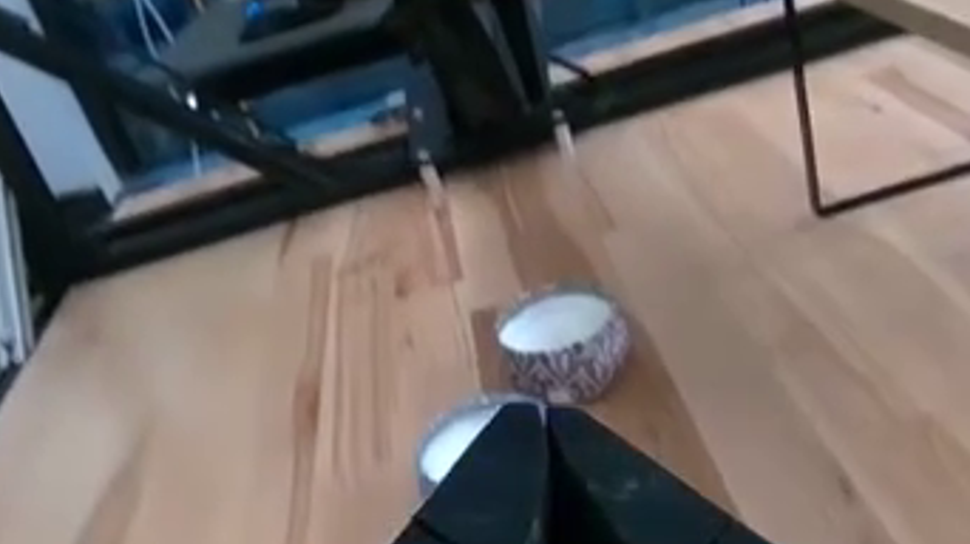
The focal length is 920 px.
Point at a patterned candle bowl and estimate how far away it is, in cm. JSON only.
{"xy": [560, 332], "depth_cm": 43.0}
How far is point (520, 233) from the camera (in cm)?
60.5
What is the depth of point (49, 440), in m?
0.543
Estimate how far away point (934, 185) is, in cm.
50.8
